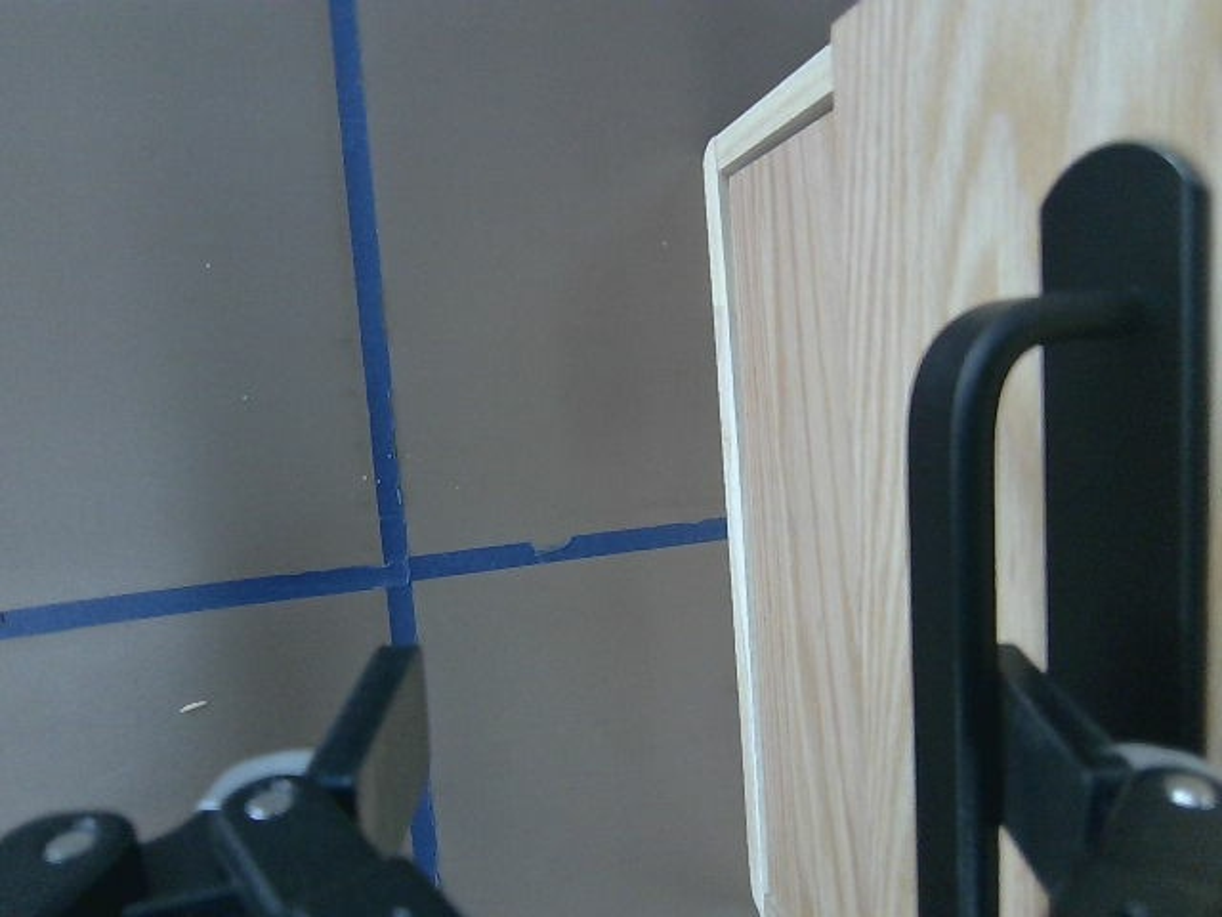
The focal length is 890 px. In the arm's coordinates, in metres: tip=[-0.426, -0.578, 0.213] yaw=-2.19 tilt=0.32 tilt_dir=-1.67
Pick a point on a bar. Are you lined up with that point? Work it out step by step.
Bar: pixel (955, 574)
Spot straight below the gripper: (526, 530)
Error right in the picture ≈ 0.029 m
Error up in the picture ≈ 0.021 m (measured parallel to the ground, though from here the point appears below the landing spot)
Picture right, in the arm's axes = (cos(yaw), sin(yaw)) = (cos(-2.19), sin(-2.19)) = (-0.580, -0.814)
Picture up, in the arm's axes = (-sin(yaw), cos(yaw)) = (0.814, -0.580)
Move = error right × picture right + error up × picture up = 0.029 × (-0.580, -0.814) + 0.021 × (0.814, -0.580) = (0.000, -0.036) m
Target = tip + move = (-0.426, -0.578) + (0.000, -0.036) = (-0.426, -0.614) m
Distance to move = √(0.000² + (-0.036)²) = 0.036 m
Lined up (within 0.02 m)? 0.036 ≥ 0.02, so no
